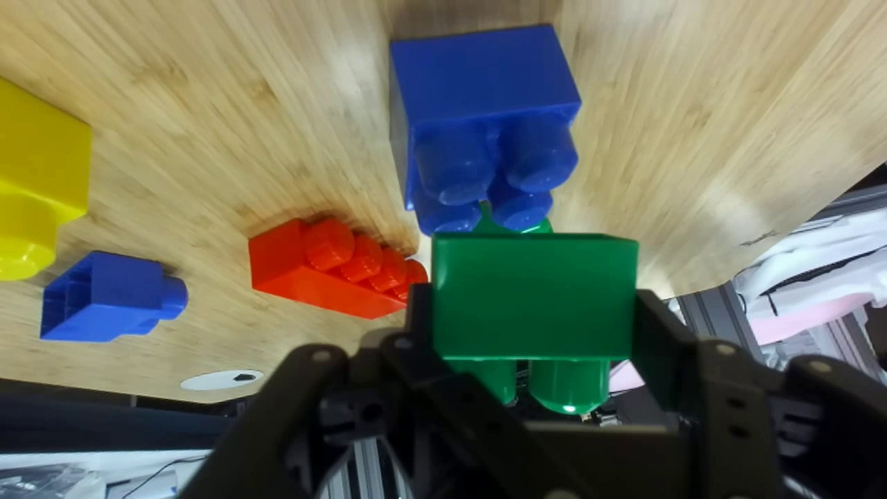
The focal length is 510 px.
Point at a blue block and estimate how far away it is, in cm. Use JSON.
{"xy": [485, 95], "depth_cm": 18.0}
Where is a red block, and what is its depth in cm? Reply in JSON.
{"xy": [324, 267], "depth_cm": 29.1}
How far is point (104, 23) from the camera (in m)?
0.156
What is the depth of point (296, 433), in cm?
9.0
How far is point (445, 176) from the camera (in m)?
0.172
